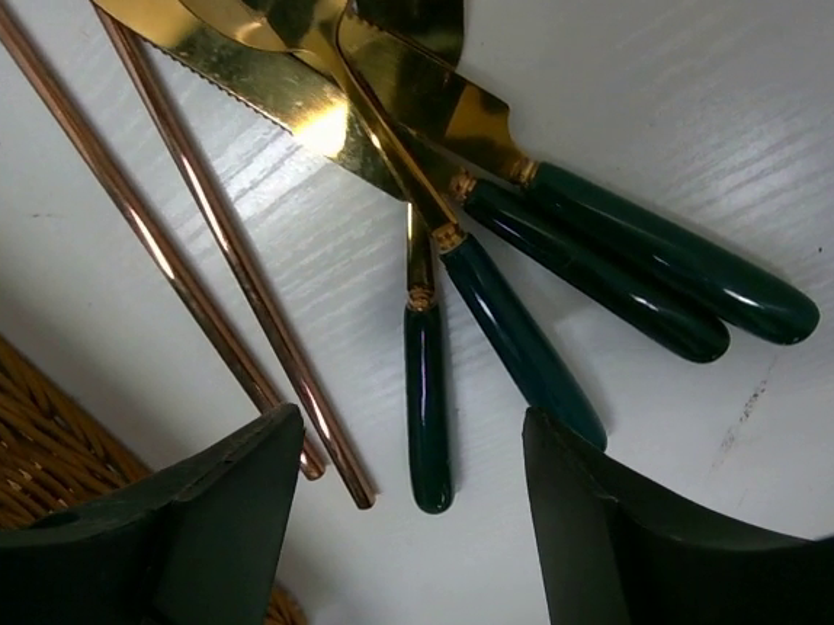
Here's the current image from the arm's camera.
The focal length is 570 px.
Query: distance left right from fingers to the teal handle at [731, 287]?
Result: Probably 7.9 cm to the right.
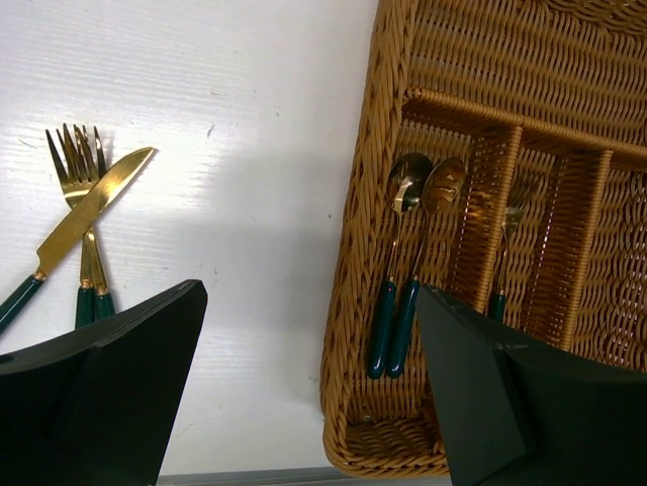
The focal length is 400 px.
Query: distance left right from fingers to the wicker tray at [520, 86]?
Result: Probably 16.7 cm to the right.
